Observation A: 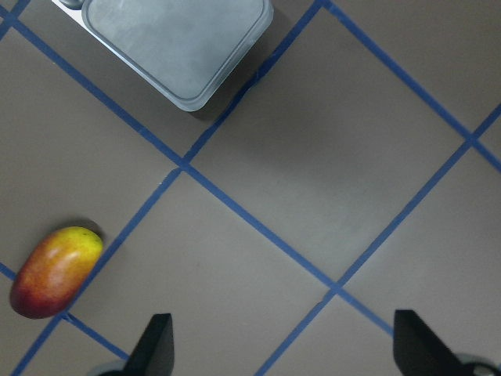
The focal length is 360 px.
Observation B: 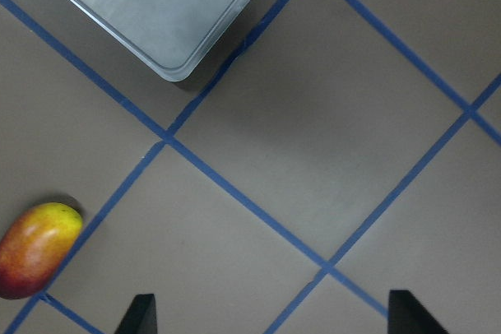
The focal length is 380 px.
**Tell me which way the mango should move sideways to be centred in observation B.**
right

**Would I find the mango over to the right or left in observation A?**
left

